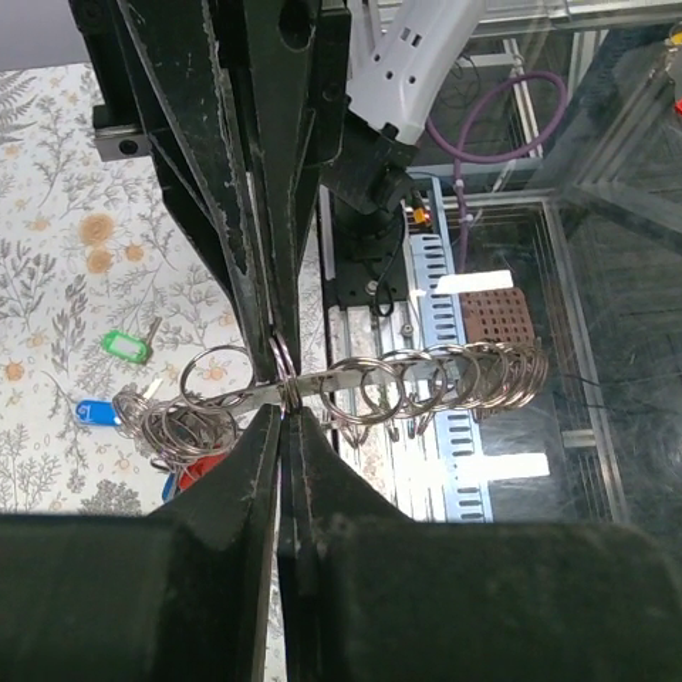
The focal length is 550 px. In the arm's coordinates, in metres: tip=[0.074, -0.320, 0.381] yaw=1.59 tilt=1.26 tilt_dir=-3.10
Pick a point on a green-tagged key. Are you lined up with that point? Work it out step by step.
Green-tagged key: pixel (132, 348)
Going straight down, the gripper lands at: (312, 522)
Gap right in the picture ≈ -0.176 m
Gap up in the picture ≈ 0.167 m
Picture right, in the arm's axes = (cos(yaw), sin(yaw)) = (cos(1.59), sin(1.59)) = (-0.019, 1.000)
Picture up, in the arm's axes = (-sin(yaw), cos(yaw)) = (-1.000, -0.019)
Move = gap right × picture right + gap up × picture up = -0.176 × (-0.019, 1.000) + 0.167 × (-1.000, -0.019) = (-0.164, -0.179) m
New position = tip + move = (0.074, -0.320) + (-0.164, -0.179) = (-0.090, -0.499) m
Length of the move = √((-0.164)² + (-0.179)²) = 0.243 m
Lined up (within 0.02 m)? 0.243 ≥ 0.02, so no
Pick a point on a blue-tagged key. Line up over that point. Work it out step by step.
Blue-tagged key: pixel (97, 412)
Going straight down, the gripper lands at: (312, 522)
Gap right in the picture ≈ -0.202 m
Gap up in the picture ≈ 0.101 m
Picture right, in the arm's axes = (cos(yaw), sin(yaw)) = (cos(1.59), sin(1.59)) = (-0.019, 1.000)
Picture up, in the arm's axes = (-sin(yaw), cos(yaw)) = (-1.000, -0.019)
Move = gap right × picture right + gap up × picture up = -0.202 × (-0.019, 1.000) + 0.101 × (-1.000, -0.019) = (-0.097, -0.204) m
New position = tip + move = (0.074, -0.320) + (-0.097, -0.204) = (-0.023, -0.524) m
Length of the move = √((-0.097)² + (-0.204)²) = 0.226 m
Lined up to begin with (within 0.02 m)? 0.226 ≥ 0.02, so no
